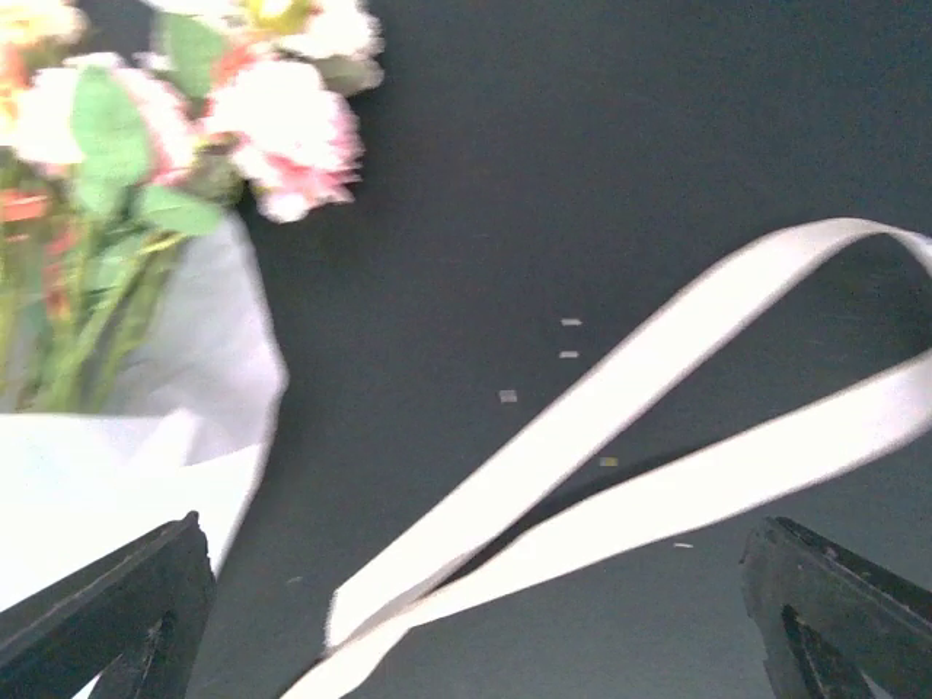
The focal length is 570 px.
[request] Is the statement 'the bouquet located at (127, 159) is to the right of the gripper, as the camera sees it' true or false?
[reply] false
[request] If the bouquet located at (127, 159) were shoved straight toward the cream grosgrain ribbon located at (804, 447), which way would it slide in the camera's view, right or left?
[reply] right
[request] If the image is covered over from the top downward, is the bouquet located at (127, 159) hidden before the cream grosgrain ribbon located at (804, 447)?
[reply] yes
